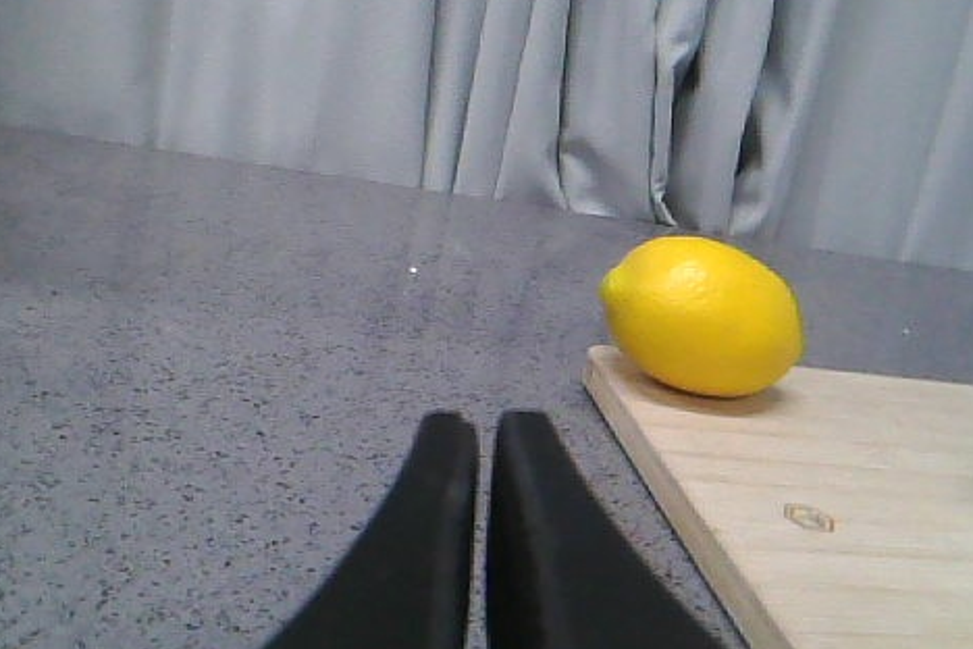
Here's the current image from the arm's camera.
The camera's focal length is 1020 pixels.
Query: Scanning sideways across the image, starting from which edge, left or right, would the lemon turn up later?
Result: left
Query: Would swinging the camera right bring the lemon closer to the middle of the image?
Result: yes
